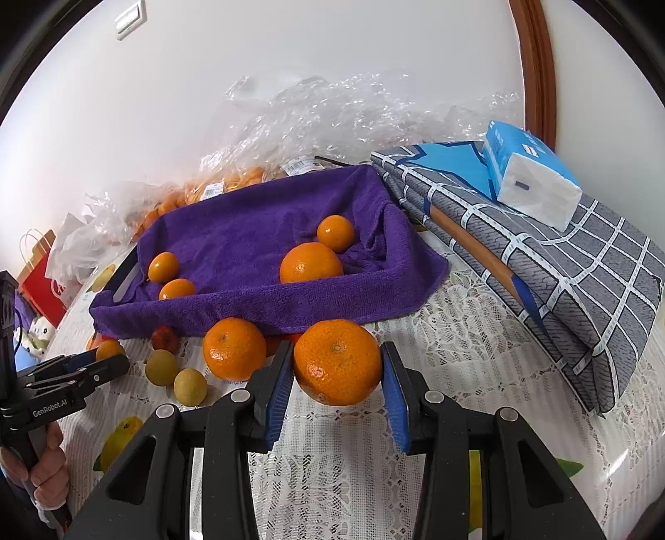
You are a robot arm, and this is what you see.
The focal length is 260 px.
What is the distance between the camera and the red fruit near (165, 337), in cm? 16.6
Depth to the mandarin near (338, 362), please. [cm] 9.9
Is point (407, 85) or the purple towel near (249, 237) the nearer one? purple towel near (249, 237)
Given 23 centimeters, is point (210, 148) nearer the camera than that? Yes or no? No
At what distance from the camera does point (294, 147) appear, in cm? 36.4
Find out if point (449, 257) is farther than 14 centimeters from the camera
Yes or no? Yes
